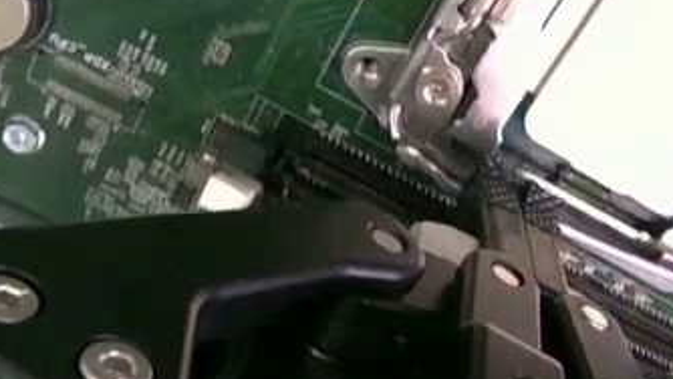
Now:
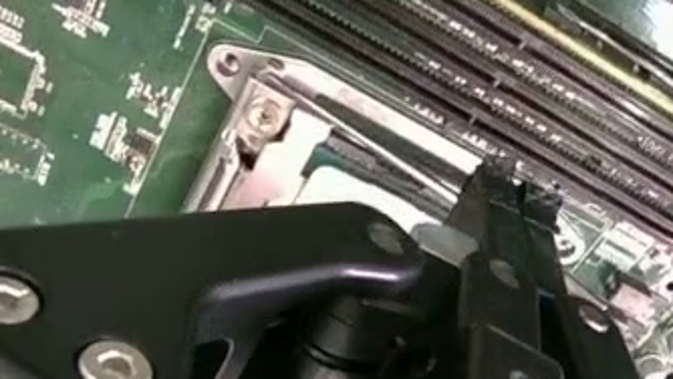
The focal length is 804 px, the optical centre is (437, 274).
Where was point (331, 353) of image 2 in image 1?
moved
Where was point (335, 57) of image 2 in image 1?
out of view
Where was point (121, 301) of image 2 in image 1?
on the gripper
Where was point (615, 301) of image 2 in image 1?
out of view
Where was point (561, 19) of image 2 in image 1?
out of view
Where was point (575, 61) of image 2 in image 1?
out of view
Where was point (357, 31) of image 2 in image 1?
out of view
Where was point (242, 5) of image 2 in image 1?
out of view
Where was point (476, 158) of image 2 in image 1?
out of view
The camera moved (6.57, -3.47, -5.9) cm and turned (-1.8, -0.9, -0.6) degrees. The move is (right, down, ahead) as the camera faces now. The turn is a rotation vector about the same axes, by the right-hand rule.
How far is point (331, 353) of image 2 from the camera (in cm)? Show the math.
Match in image 1: it moved, so can't triangulate
Depth ≈ 10.6 cm
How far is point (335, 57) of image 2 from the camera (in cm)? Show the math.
Match in image 1: out of view, so can't triangulate
Depth ≈ 18.0 cm
